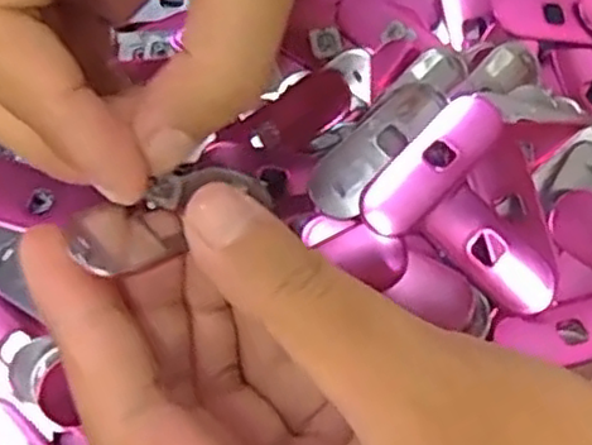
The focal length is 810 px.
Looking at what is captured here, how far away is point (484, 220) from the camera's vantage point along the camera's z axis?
0.741 ft

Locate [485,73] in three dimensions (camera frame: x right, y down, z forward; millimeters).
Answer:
(57, -44, 237)

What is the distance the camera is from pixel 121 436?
0.146 m

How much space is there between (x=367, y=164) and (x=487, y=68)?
0.157 feet

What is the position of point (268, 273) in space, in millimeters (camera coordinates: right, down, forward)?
(-5, 9, 152)

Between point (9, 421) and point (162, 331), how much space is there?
83 millimetres

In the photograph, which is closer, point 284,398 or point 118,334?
point 118,334

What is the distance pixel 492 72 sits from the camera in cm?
23.7

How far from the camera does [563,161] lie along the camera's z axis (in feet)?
0.754

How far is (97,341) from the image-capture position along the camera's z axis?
0.505ft

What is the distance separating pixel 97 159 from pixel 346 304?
0.179ft

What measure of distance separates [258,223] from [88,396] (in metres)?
0.043

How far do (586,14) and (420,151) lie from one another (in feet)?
0.262

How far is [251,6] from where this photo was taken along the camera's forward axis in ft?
0.521

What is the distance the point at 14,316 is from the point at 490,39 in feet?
0.533

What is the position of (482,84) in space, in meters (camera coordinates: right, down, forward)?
(0.056, -0.041, 0.236)

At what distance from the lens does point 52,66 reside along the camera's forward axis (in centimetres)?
15.1

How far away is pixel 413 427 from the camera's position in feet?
0.457

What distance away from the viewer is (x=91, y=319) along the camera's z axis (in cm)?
15.5
